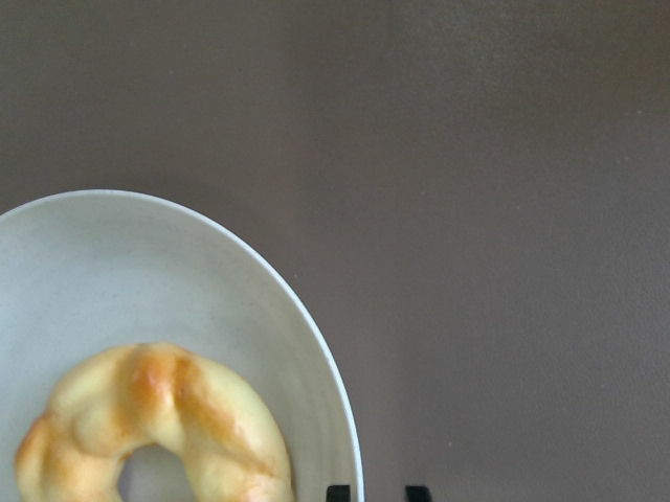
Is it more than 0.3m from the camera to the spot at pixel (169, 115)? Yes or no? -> no
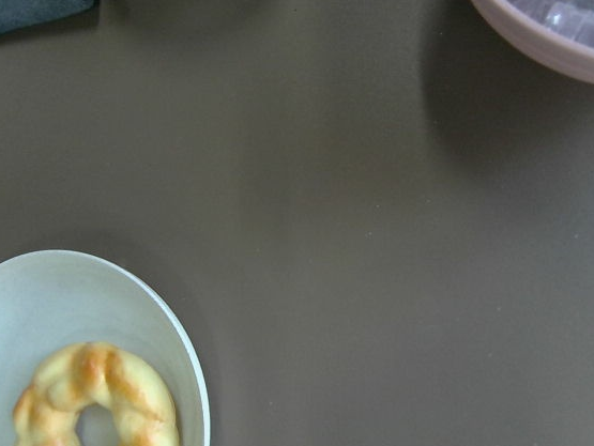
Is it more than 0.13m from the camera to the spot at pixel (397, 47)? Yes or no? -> yes
